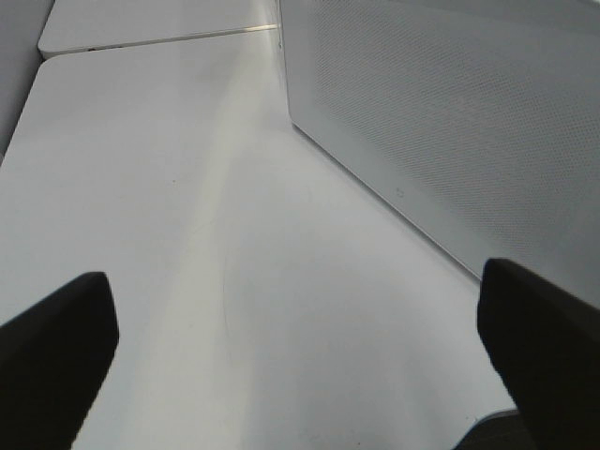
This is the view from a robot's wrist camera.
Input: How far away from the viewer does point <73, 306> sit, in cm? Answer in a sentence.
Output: Point <73, 306> is at a depth of 10.2 centimetres.
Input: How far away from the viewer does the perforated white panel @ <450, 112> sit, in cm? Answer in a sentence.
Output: The perforated white panel @ <450, 112> is at a depth of 32.5 centimetres.
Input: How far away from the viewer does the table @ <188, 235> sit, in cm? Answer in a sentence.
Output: The table @ <188, 235> is at a depth of 45.6 centimetres.
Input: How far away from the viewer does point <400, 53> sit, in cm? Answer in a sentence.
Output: Point <400, 53> is at a depth of 33.9 centimetres.
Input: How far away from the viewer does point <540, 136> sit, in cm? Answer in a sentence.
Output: Point <540, 136> is at a depth of 27.3 centimetres.
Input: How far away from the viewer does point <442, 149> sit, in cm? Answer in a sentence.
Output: Point <442, 149> is at a depth of 35.0 centimetres.
